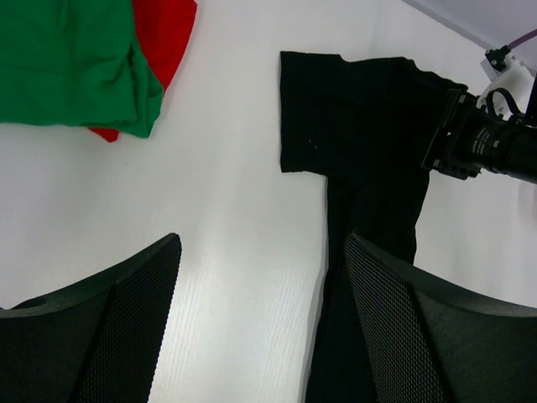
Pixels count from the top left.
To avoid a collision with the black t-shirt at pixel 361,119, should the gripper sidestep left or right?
Left.

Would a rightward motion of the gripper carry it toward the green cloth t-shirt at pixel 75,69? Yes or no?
No.

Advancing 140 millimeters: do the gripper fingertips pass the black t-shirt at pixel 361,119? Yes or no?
No.

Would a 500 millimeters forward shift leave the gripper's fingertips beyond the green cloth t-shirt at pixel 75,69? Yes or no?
Yes.

